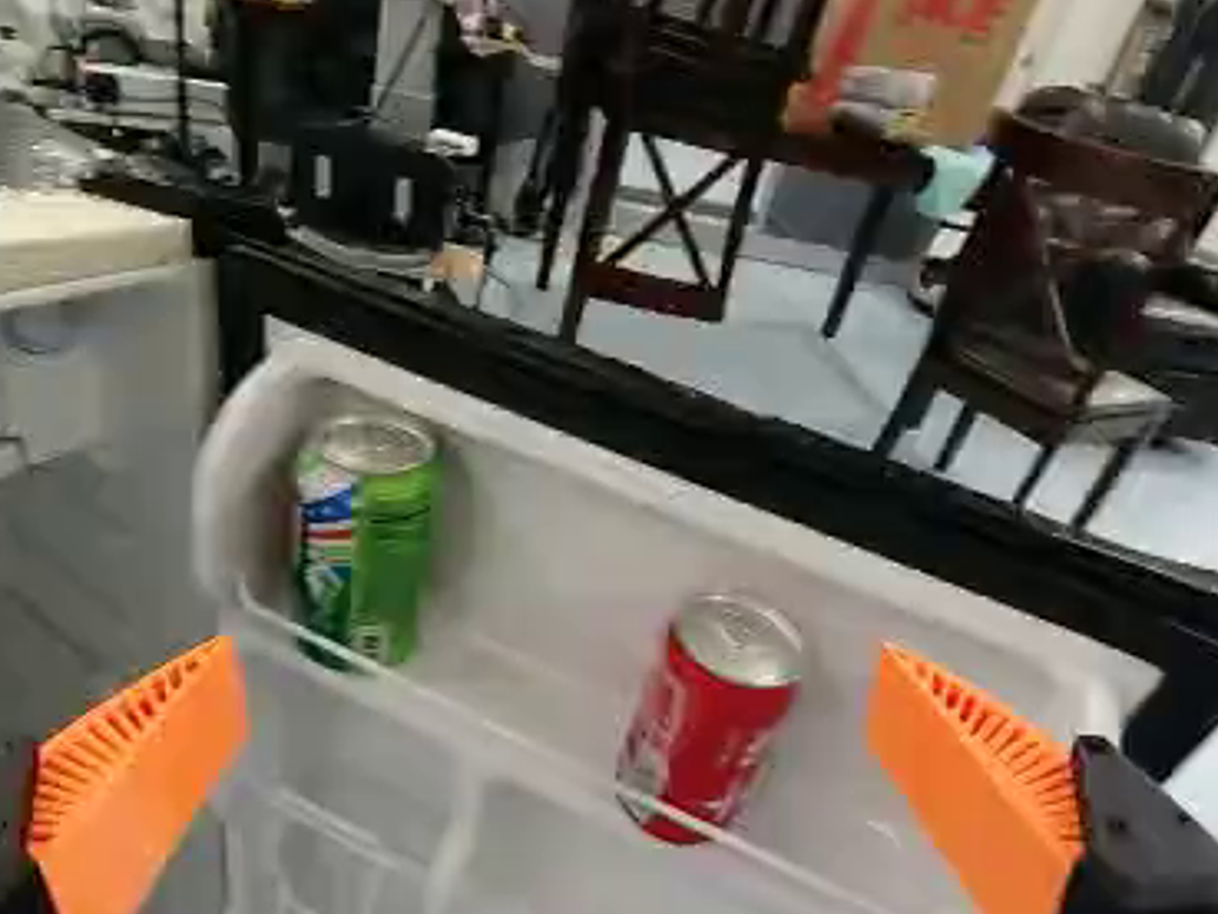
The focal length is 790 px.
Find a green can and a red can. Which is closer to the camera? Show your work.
Green can: pixel (372, 465), depth ≈ 33.1 cm
Red can: pixel (716, 700), depth ≈ 29.8 cm
Comparison: 29.8 < 33.1
Answer: red can
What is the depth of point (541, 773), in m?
0.346
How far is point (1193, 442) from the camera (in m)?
2.853
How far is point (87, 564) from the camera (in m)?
0.545
